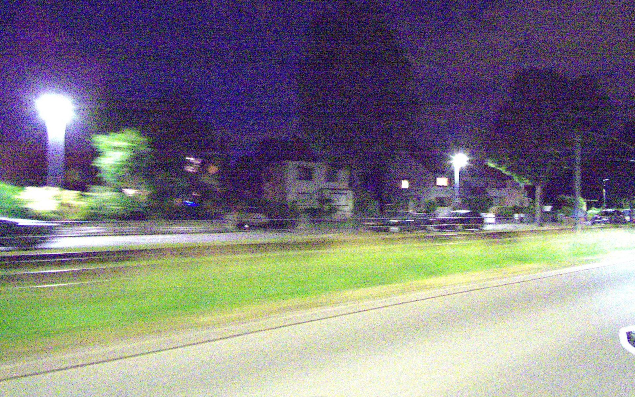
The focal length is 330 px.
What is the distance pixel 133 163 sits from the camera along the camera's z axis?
18378 mm

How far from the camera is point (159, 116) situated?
60.9ft

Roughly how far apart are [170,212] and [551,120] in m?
27.9

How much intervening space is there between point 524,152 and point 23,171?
1684 inches

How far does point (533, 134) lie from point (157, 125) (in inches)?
1067

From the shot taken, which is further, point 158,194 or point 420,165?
point 420,165

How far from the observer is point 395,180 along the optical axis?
161 feet

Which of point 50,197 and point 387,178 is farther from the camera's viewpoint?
point 387,178

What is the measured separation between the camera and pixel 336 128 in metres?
17.0

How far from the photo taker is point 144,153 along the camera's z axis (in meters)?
19.0

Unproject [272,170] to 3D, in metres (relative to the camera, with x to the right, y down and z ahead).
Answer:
(-5.38, -3.26, 36.64)

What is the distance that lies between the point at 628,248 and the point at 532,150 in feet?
58.5

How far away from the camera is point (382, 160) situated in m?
18.3

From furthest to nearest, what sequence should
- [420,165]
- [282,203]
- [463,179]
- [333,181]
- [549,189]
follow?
1. [549,189]
2. [463,179]
3. [420,165]
4. [333,181]
5. [282,203]

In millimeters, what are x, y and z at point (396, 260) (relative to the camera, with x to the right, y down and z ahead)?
(1515, 1135, 6456)

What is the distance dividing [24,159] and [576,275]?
127ft

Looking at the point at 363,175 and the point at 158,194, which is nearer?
the point at 158,194

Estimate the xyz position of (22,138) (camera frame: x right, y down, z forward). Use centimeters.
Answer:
(-4948, -994, 5425)

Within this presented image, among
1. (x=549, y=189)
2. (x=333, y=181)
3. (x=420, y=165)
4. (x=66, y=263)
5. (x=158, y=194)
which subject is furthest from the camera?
(x=549, y=189)

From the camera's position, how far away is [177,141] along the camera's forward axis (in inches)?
984

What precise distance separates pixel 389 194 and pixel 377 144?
1311 inches

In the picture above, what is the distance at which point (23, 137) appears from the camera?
5419 centimetres

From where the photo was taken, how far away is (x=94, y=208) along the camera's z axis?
17.4m
